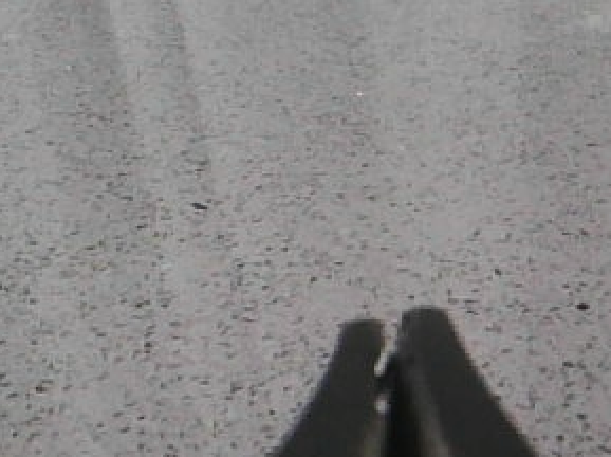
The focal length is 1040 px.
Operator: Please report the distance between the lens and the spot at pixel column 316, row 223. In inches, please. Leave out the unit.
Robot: 12.7
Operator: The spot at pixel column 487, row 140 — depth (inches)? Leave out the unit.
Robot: 14.2
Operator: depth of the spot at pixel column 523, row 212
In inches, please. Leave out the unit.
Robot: 12.6
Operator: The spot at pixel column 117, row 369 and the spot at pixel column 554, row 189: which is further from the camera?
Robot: spot at pixel column 554, row 189
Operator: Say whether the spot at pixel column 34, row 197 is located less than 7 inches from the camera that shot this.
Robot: No
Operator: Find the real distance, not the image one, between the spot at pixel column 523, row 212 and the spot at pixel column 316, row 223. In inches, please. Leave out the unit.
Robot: 2.5
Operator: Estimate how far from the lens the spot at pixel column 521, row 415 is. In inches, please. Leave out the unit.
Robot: 9.6
